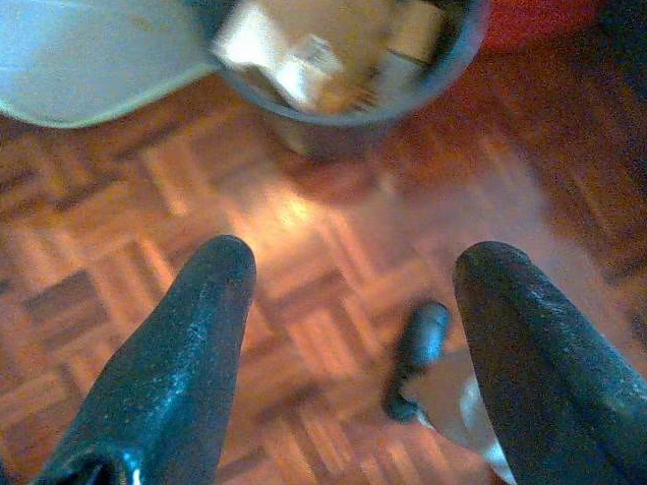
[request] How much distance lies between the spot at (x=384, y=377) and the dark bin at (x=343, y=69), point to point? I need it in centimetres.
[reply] 45.8 centimetres
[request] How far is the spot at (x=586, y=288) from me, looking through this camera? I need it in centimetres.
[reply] 65.2 centimetres
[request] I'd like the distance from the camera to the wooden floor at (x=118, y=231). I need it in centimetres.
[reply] 65.2 centimetres
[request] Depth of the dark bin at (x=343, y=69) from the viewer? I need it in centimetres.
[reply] 51.3 centimetres
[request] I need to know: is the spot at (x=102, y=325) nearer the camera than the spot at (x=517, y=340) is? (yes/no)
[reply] No
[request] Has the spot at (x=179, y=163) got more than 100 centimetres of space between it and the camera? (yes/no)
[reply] No
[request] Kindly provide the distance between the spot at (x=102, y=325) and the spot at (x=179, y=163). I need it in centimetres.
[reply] 28.7 centimetres
